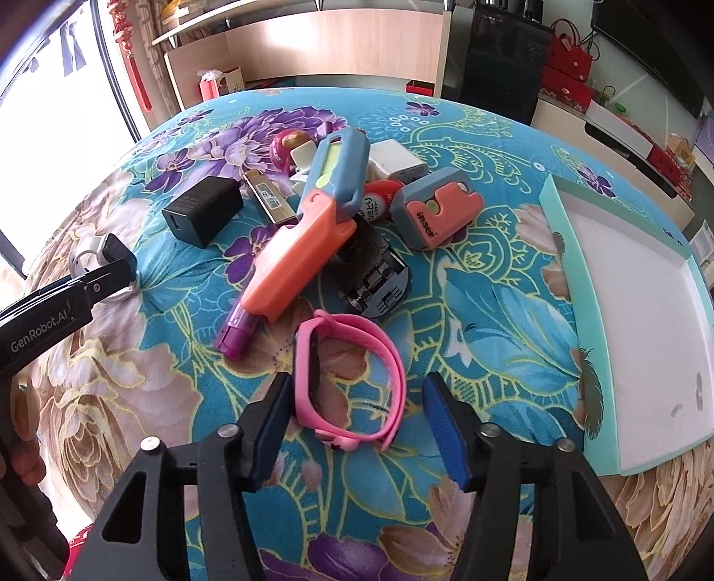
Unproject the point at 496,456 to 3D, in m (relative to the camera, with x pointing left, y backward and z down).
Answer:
(-0.040, -0.061, 0.042)

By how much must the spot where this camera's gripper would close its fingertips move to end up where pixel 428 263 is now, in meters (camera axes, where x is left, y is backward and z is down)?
(-0.044, -0.035, -0.063)

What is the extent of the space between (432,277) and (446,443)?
0.100m

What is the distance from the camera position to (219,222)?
176 millimetres

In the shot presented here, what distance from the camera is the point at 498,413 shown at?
115mm

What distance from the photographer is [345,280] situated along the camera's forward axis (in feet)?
0.469

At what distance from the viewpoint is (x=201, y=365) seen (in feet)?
0.426

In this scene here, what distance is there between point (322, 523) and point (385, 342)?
0.090 meters

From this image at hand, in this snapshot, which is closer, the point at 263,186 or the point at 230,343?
the point at 230,343

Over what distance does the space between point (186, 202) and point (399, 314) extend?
16.6 cm

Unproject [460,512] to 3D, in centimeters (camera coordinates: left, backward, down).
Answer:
(-4.8, -9.3, 9.4)

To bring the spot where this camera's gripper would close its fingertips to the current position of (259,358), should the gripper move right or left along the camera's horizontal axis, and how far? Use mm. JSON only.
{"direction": "left", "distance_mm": 51}

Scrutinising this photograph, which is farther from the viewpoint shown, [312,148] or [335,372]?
[312,148]

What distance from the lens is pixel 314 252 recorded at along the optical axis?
125mm

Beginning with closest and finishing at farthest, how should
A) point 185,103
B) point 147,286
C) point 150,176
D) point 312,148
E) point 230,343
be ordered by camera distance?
point 230,343 < point 147,286 < point 312,148 < point 150,176 < point 185,103

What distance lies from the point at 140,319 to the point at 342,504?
6.62 inches

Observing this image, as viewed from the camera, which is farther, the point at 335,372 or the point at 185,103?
the point at 185,103

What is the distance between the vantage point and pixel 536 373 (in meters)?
0.124

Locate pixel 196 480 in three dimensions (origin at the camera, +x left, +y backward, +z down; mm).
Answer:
(49, -61, 53)

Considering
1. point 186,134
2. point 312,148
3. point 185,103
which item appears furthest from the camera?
point 185,103

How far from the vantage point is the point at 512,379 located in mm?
123

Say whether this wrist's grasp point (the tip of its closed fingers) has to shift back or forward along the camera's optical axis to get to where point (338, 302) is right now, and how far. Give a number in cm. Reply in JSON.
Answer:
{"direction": "forward", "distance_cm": 2.1}

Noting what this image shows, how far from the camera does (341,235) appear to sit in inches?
5.04

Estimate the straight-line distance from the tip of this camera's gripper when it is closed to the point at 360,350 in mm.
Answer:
16

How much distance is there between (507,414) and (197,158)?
36.0 centimetres

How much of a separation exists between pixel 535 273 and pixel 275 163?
8.58 inches

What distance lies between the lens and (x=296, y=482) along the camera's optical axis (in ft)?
0.339
